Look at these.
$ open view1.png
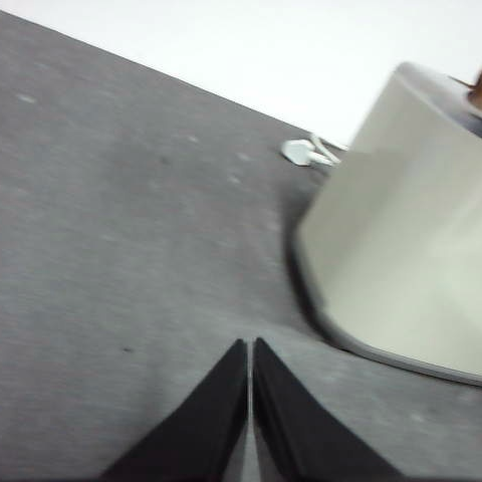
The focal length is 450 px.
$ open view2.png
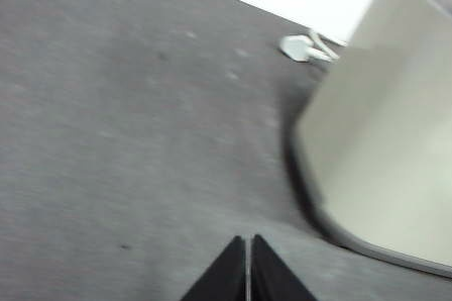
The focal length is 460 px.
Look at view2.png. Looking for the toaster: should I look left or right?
right
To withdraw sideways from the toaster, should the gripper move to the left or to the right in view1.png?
left
